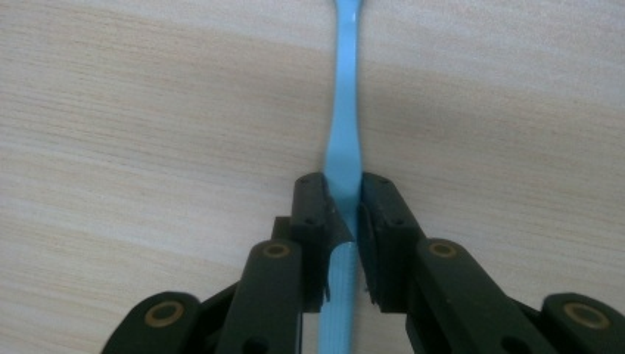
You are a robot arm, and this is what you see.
Operator: Find the distance between the toothbrush at pixel (344,111) and the camera. Report lengths in centimeters. No need to be exact.
Robot: approximately 10 cm
Operator: I'd like the distance from the camera to the spot at (276,266). Report lengths in centimeters. No need to be exact.
Robot: approximately 6 cm
Operator: What depth does the camera see the spot at (217,73) at? Report lengths in centimeters. No need to be exact.
Robot: approximately 11 cm
Operator: What's the length of the vector from the spot at (276,266) to the toothbrush at pixel (344,111)? Report lengths in centimeters. No need to be exact.
Robot: approximately 6 cm
